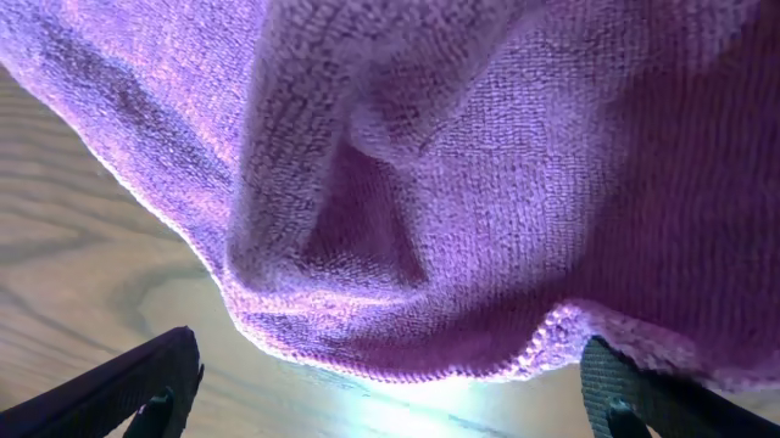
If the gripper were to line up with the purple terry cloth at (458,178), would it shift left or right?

Right

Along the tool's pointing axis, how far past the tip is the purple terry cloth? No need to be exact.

0.03 m

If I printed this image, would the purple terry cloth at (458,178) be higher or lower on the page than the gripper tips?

Higher

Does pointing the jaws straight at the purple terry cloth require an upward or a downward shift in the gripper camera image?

Up

